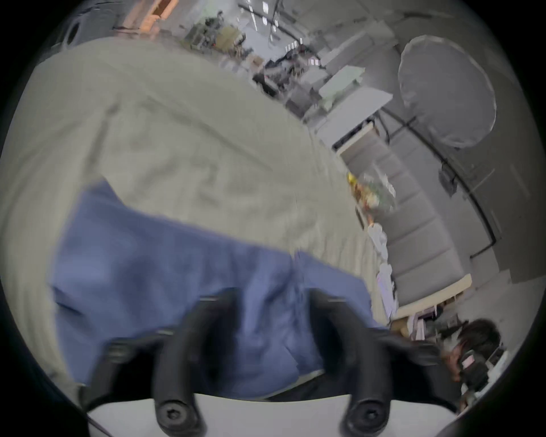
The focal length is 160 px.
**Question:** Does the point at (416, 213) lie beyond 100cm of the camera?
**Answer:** No.

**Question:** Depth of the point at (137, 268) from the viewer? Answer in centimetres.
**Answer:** About 9.6cm.

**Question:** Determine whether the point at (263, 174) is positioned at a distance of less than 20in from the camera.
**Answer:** Yes.

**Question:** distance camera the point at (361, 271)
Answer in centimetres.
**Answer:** About 42.7cm from the camera.

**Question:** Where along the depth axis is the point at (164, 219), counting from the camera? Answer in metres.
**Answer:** 0.144m or so.

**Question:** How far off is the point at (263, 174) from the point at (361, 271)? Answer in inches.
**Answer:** Looks like 15.6in.

